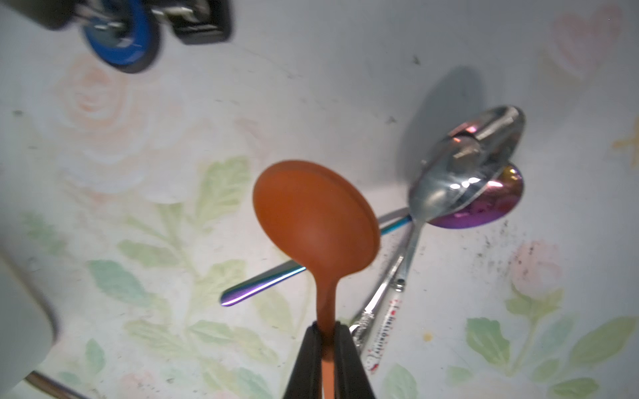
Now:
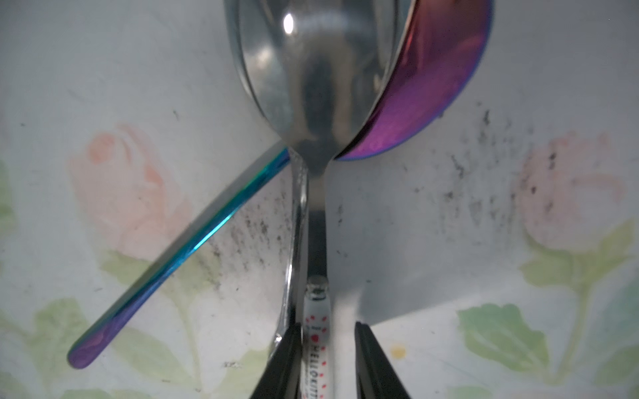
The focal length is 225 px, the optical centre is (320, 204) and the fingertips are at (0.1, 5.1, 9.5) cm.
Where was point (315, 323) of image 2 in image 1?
[396, 304]
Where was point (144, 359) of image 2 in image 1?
[268, 309]
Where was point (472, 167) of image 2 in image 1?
[494, 244]
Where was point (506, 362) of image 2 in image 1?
[485, 355]
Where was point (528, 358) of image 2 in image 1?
[498, 356]
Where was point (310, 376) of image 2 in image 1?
[381, 336]
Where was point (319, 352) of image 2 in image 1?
[391, 321]
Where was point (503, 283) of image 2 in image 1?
[494, 307]
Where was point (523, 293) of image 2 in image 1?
[503, 315]
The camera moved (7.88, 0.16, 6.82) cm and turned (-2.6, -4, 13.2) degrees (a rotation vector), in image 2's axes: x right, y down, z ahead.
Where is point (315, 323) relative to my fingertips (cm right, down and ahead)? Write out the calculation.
Same point in image 1: (396, 304)
Lens distortion: small
With the camera's turn undone = (396, 304) rotated by (2.6, 4, -13.2) degrees = (433, 273)
Parallax in x = 433 - 315 = 118 px
Pixels from centre = 433 - 320 = 113 px
Depth = (focal length · move right - pixels from centre · move ahead) / parallax = (225 · 7.88 - 113 · 6.82) / 118 = (1773 - 770.66) / 118 = 1002.34 / 118 = 8.5 cm
Right of the camera ≈ -0.2 cm
Down from the camera ≈ 4.2 cm
From the fingertips = (right, down, depth) - fingertips = (-0.2, 4.2, 8.5) - (0.1, 5.1, 9.5) = (-0.3, -0.9, -1.0) cm
Would closing now pinch that exact spot? maybe
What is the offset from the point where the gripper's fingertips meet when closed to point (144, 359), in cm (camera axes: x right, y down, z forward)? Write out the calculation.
Same point in image 1: (268, 309)
Lens distortion: small
With the camera's turn undone = (268, 309) rotated by (2.6, 4, -13.2) degrees = (308, 303)
Parallax in x = 308 - 144 = 164 px
Pixels from centre = 308 - 320 = -12 px
Depth = (focal length · move right - pixels from centre · move ahead) / parallax = (225 · 7.88 - (-12) · 6.82) / 164 = (1773 - (-81.84)) / 164 = 1854.84 / 164 = 11.3 cm
Right of the camera ≈ -8.9 cm
Down from the camera ≈ 7.3 cm
From the fingertips = (right, down, depth) - fingertips = (-8.9, 7.3, 11.3) - (0.1, 5.1, 9.5) = (-9.0, 2.2, 1.8) cm
Would closing now pinch that exact spot? no
